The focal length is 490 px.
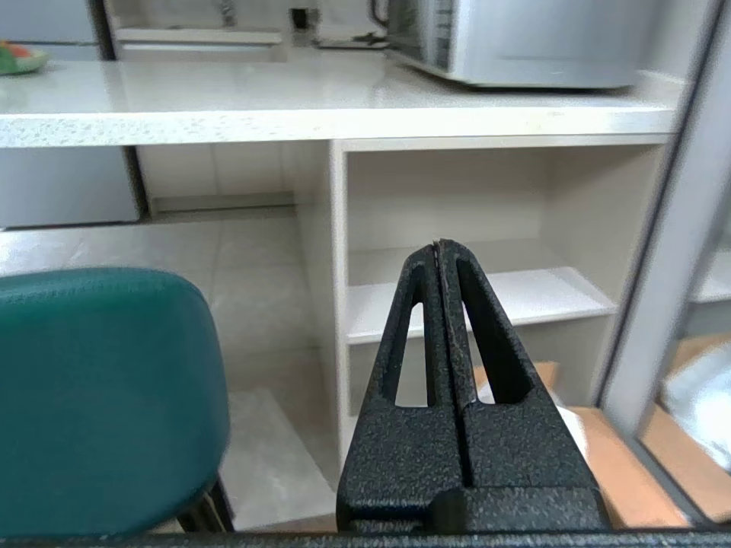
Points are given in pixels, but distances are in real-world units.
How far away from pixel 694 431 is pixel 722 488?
0.13 m

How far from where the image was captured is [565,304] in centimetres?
95.8

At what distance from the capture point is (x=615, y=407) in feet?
3.34

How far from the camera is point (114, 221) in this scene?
2384mm

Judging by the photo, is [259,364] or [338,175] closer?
[338,175]

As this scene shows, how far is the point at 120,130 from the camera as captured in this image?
2.083ft

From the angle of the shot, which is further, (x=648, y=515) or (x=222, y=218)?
(x=222, y=218)

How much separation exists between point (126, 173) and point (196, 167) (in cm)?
30.4

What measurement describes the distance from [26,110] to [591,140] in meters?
0.79

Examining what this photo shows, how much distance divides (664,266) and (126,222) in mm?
2282

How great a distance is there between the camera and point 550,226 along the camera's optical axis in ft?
3.80

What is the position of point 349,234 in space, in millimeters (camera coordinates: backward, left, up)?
(-1139, 37, 90)

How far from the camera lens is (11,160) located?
2199 mm

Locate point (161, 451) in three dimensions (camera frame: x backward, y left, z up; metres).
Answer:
(-0.415, 0.167, -0.146)

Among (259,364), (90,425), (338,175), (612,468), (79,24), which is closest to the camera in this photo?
(90,425)

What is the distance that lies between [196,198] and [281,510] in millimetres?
1807

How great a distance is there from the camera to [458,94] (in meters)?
0.80

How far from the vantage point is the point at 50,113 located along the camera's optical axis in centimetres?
61.6

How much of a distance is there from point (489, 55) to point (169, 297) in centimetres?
64.0

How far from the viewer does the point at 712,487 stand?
84.8 centimetres

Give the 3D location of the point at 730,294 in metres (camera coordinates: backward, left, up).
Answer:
(-1.008, -0.786, -0.043)

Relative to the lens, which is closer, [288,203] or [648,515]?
[648,515]

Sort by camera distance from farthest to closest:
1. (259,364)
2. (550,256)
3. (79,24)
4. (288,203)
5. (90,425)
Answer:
(288,203) → (79,24) → (259,364) → (550,256) → (90,425)
